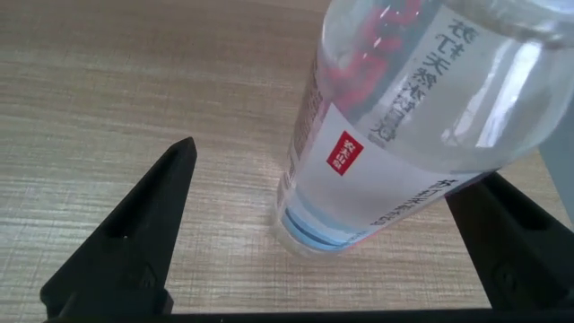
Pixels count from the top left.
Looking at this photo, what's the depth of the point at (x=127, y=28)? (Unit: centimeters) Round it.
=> 25 cm
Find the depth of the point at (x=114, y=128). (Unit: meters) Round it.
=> 0.21 m
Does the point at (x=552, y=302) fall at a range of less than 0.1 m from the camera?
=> yes
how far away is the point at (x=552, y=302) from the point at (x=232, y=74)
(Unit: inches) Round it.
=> 9 in
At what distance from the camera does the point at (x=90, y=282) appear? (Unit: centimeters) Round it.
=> 6 cm
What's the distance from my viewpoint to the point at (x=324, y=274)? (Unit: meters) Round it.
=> 0.19 m
